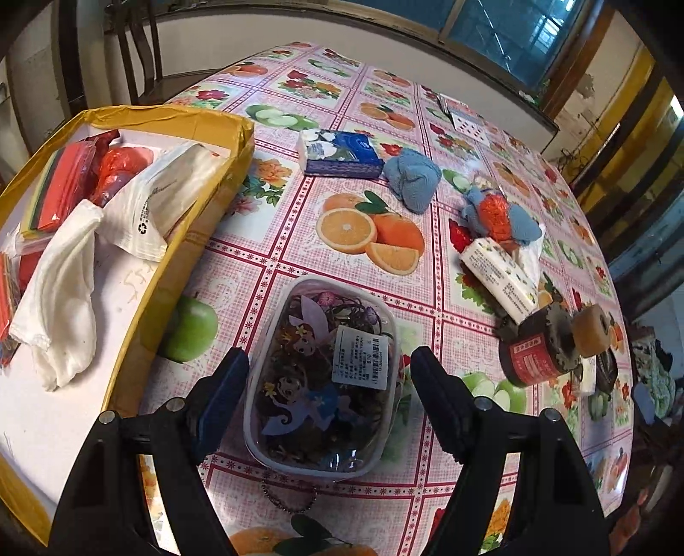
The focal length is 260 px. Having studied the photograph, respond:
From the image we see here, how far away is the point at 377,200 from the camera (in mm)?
225

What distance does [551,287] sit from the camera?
24.0 centimetres

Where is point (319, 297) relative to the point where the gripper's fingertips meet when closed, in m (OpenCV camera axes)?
(-0.004, -0.026, 0.004)

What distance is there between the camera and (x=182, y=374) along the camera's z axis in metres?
0.121

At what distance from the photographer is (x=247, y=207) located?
0.616 feet

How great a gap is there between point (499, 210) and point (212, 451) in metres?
0.247

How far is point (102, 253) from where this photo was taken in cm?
13.1

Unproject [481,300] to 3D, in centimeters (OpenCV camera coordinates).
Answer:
(13.0, 1.7, 19.7)

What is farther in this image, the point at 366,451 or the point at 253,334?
the point at 253,334

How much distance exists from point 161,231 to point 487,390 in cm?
25.1

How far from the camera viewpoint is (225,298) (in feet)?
0.493

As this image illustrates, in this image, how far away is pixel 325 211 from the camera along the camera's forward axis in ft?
0.669

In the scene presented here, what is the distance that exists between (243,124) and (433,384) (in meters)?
0.200

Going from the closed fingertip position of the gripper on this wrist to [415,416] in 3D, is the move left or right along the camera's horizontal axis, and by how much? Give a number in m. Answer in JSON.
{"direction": "right", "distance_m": 0.053}

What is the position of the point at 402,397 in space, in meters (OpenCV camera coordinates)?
(0.045, 0.071, 0.145)

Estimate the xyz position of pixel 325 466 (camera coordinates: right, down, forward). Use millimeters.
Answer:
(-1, 82, 95)

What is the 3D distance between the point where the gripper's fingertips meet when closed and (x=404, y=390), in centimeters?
5.9

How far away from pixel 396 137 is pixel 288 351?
302mm

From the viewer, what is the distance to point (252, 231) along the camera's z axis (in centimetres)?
17.8

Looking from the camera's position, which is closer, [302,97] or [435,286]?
[435,286]

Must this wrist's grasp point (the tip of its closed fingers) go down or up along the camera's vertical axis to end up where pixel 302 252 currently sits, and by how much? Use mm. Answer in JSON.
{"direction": "up", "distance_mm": 54}

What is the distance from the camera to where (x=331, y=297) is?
13.6 centimetres

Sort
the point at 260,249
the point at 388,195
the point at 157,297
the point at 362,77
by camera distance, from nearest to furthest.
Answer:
the point at 157,297 < the point at 260,249 < the point at 388,195 < the point at 362,77

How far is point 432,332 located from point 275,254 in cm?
12.1

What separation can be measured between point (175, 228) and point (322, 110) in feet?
0.817

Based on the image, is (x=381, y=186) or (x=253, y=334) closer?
(x=253, y=334)

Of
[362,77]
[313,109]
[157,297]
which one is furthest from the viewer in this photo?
[362,77]
